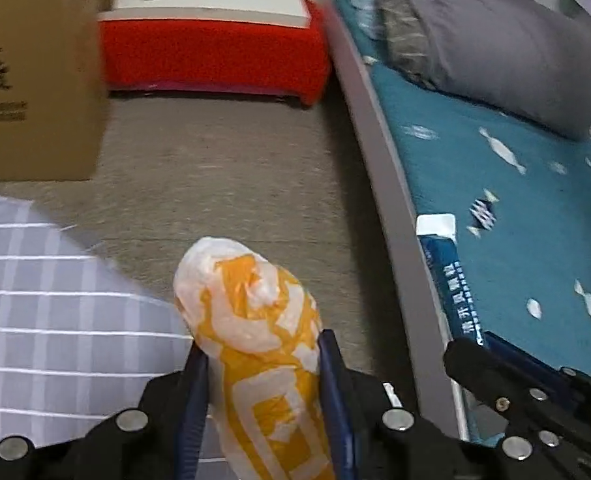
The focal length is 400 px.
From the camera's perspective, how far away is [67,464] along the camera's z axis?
0.062m

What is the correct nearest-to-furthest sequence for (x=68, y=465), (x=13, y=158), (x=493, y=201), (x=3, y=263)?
(x=68, y=465) → (x=3, y=263) → (x=493, y=201) → (x=13, y=158)

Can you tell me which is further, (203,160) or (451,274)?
(203,160)

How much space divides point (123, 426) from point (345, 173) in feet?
4.475

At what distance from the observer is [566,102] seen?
103.7 cm

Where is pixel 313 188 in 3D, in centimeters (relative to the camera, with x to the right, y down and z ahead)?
(6.0, -17.2, 132.4)

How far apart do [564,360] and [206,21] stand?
1.356 metres

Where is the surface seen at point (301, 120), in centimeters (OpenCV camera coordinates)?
(2.5, -45.0, 147.4)

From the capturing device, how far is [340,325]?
1.097m

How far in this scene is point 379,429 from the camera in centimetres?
7.6

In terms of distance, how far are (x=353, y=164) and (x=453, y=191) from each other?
60.1cm

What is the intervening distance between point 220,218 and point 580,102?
1261 millimetres

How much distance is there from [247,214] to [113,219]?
0.407 meters

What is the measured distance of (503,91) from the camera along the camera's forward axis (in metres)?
1.021

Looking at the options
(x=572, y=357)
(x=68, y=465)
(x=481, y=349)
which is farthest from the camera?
(x=572, y=357)

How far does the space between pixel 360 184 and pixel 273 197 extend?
1.059 feet

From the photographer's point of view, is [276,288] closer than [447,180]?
Yes

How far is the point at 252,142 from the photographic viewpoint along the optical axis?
1.364 m

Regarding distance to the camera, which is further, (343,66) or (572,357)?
(343,66)

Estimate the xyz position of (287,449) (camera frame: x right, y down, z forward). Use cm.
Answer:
(-0.1, 5.8, 10.0)

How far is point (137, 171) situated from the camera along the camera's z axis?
1196mm

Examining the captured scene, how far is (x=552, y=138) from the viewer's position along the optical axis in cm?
114.9

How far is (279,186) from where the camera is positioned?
4.243 ft
